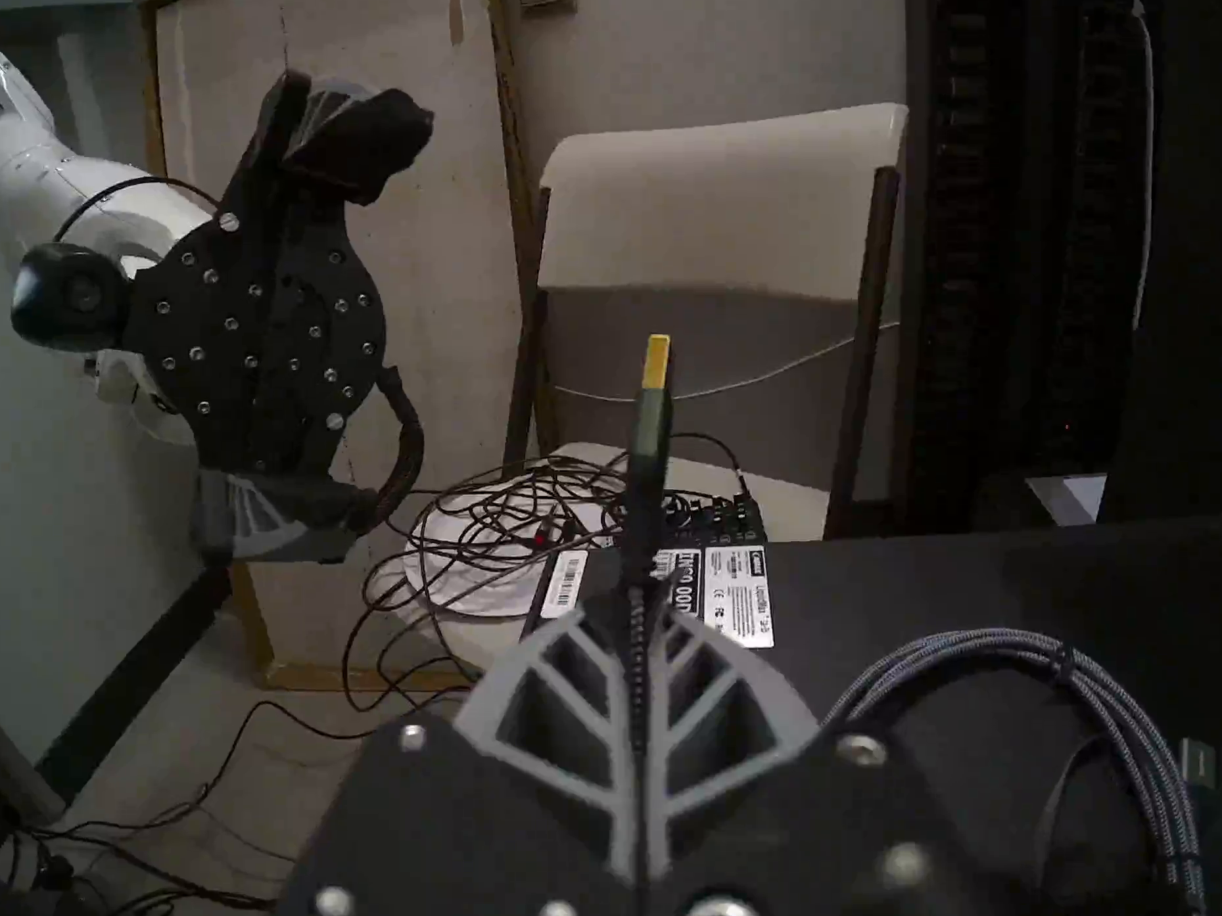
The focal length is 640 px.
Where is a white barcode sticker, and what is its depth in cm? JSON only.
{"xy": [737, 589], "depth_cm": 30.6}
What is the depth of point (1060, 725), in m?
0.215
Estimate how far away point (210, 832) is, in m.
0.877
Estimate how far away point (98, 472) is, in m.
1.081
